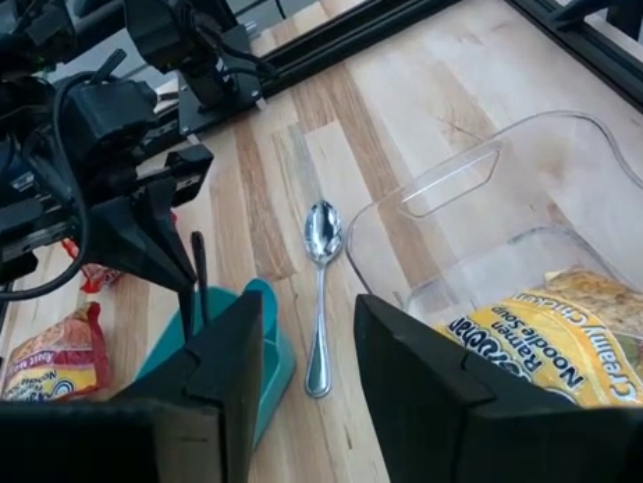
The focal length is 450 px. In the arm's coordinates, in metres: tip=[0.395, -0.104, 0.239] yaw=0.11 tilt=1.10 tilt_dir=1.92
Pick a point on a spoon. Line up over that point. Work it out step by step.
Spoon: at (322, 220)
Where the gripper would land: below the image
Gap right in the image ~ -0.059 m
Gap up in the image ~ 0.232 m
Image right, in the arm's axes = (cos(yaw), sin(yaw)) = (cos(0.11), sin(0.11)) = (0.994, 0.110)
Image up, in the arm's axes = (-sin(yaw), cos(yaw)) = (-0.110, 0.994)
Move = gap right * image right + gap up * image up = -0.059 * (0.994, 0.110) + 0.232 * (-0.110, 0.994) = (-0.084, 0.224) m
New position = tip + move = (0.395, -0.104) + (-0.084, 0.224) = (0.311, 0.120) m
Distance to move = sqrt((-0.084)**2 + 0.224**2) = 0.239 m
Already lined up (within 0.02 m)? 0.239 >= 0.02, so no
